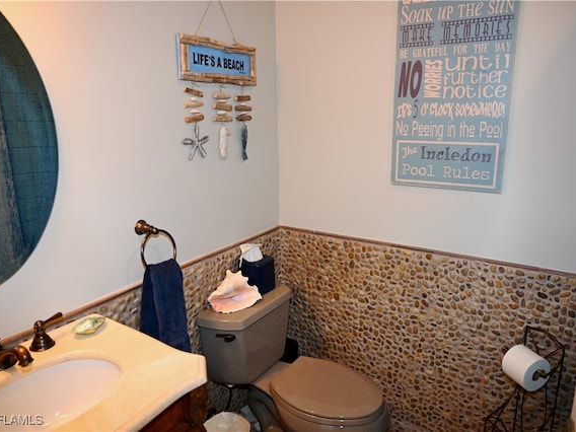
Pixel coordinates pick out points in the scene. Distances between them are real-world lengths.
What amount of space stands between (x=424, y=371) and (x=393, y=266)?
544mm

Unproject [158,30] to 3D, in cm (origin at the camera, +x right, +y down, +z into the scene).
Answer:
(-48, -68, 157)

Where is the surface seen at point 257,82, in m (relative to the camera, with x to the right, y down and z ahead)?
(-0.15, -0.65, 2.07)

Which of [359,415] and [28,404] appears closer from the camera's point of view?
[28,404]

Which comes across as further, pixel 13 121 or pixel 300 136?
pixel 300 136

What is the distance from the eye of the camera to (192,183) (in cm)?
179

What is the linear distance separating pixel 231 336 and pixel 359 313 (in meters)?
0.73

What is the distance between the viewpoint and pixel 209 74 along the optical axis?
1.75 m

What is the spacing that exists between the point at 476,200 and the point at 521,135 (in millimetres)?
312

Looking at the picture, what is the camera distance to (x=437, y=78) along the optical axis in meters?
1.78

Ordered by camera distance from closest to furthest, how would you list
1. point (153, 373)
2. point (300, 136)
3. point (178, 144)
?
point (153, 373) < point (178, 144) < point (300, 136)

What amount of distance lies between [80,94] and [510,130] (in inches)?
62.3

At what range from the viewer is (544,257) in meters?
1.70

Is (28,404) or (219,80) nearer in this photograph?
(28,404)

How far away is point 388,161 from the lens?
1974mm

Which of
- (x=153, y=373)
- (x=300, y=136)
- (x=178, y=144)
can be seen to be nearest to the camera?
(x=153, y=373)

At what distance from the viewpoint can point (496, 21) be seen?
162 centimetres

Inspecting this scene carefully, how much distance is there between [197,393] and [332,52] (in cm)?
160

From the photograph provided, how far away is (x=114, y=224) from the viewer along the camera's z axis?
1.51 meters

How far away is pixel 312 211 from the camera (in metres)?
2.27

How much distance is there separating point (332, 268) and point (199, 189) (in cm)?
84

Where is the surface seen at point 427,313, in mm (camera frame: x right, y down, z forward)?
(664, 465, 1994)

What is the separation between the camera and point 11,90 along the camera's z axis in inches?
47.0
